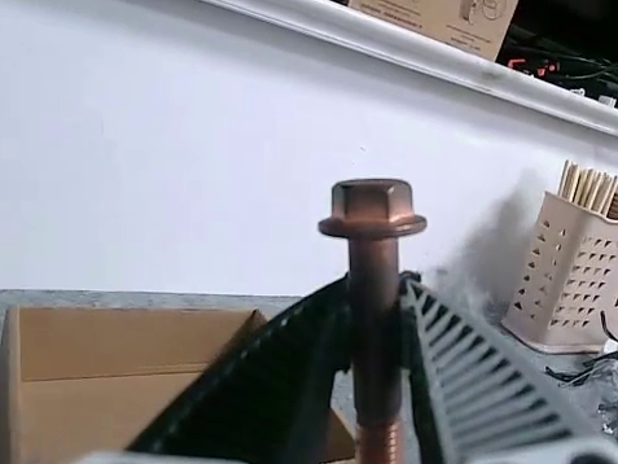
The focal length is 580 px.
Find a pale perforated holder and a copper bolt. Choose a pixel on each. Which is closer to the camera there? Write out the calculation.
Pale perforated holder: pixel (588, 266), depth: about 59.7 cm
Copper bolt: pixel (372, 213), depth: about 11.3 cm
Compare the depths: 11.3 < 59.7
Answer: copper bolt
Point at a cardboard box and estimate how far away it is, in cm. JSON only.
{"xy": [87, 376], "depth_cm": 35.3}
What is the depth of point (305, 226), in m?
0.539
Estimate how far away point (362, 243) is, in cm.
11.5
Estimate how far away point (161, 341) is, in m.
0.371
